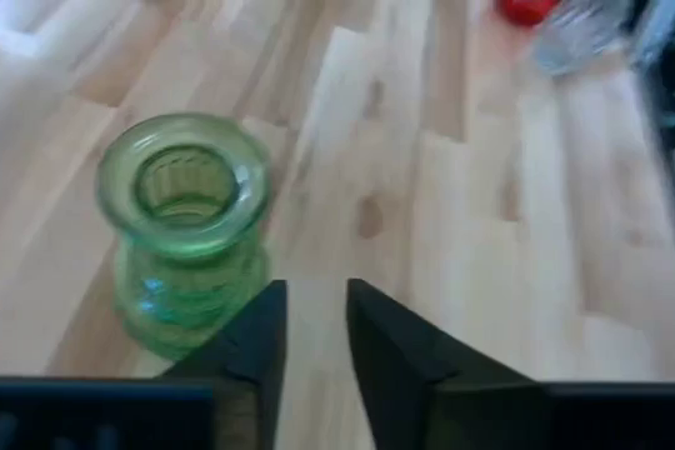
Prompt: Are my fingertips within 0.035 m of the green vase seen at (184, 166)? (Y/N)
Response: N

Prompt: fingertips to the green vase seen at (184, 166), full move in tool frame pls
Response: 0.041 m left, 0.030 m up, 0.028 m forward

